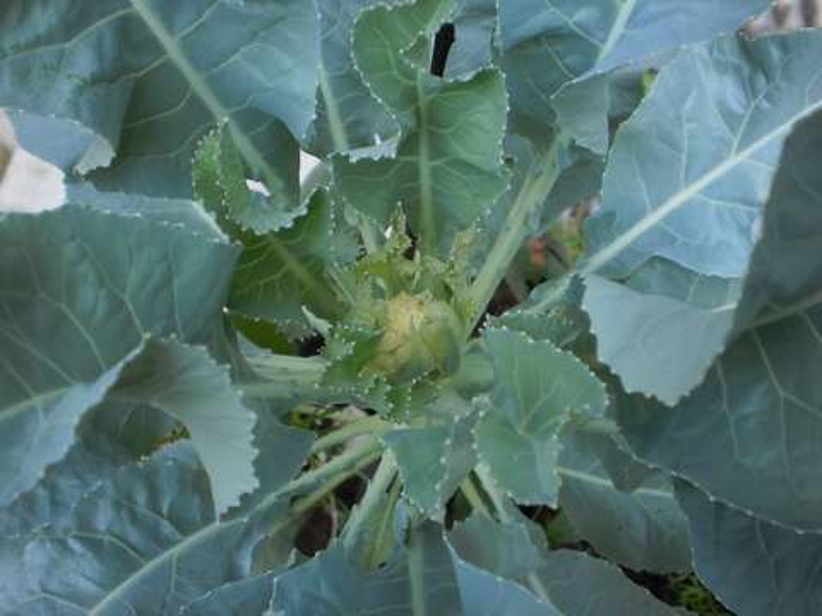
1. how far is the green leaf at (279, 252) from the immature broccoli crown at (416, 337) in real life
Best guess: 0.085 metres.
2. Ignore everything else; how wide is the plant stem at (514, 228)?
The plant stem at (514, 228): about 0.014 metres.
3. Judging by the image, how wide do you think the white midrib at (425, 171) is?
0.006 metres or so.
